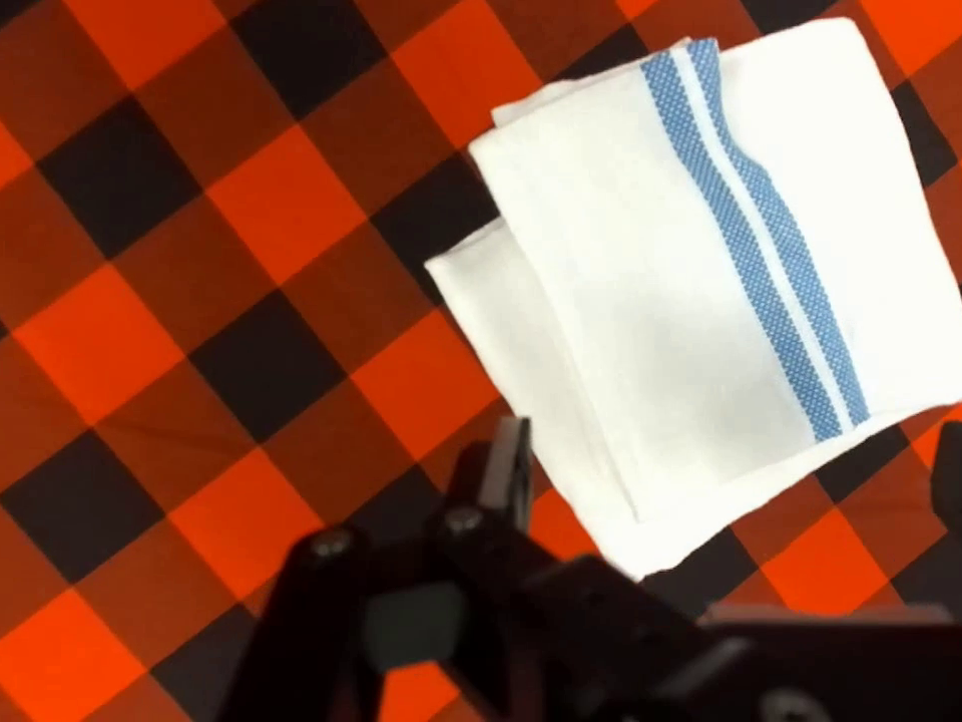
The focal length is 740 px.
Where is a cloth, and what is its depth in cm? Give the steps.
Pixel: (703, 297)
Endpoints: (497, 385), (912, 160)
Span in the image = √((912 - 497)² + (385 - 160)²) = 472 px
Actual span ≈ 16.4 cm
Depth = focal length × actual span / span in the image = 740 × 16.4 / 472 = 25.7 cm
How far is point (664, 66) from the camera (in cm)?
21.7
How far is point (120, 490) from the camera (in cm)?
26.1
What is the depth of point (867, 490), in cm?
30.1
